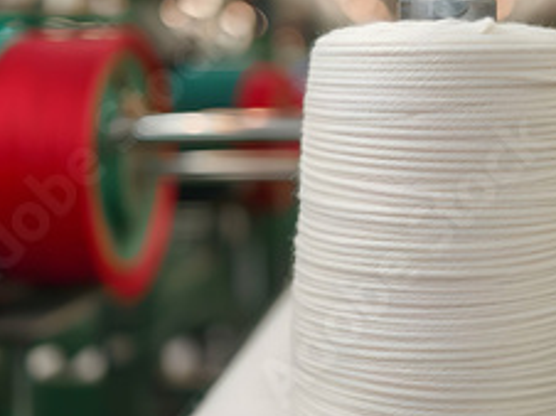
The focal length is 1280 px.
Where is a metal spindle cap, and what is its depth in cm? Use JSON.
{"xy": [448, 3], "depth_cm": 57.4}
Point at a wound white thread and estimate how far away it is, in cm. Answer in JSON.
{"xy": [446, 252], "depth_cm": 55.0}
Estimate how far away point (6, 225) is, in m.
0.828
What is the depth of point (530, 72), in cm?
55.7
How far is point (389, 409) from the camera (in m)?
0.559
